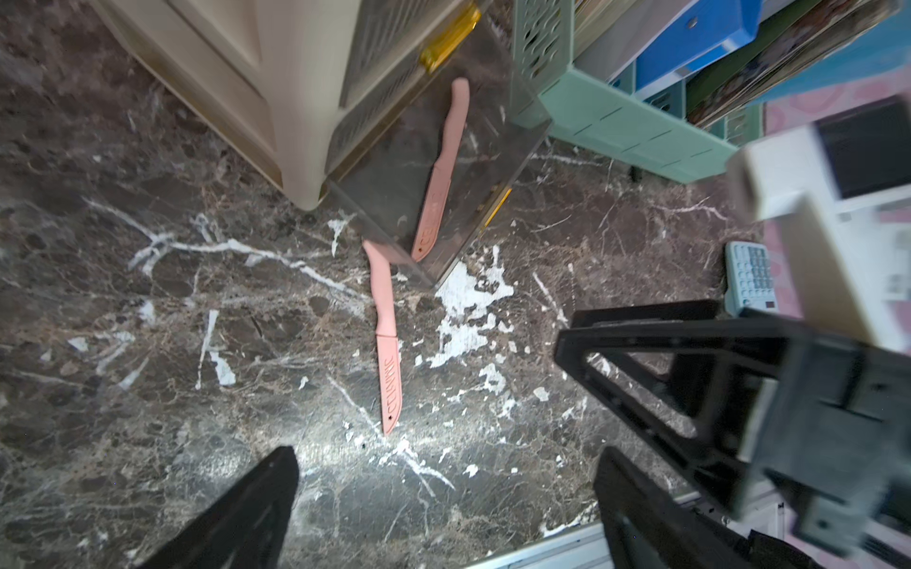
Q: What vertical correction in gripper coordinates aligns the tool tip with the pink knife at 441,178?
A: 0.034 m up
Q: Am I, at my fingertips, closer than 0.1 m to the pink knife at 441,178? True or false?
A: false
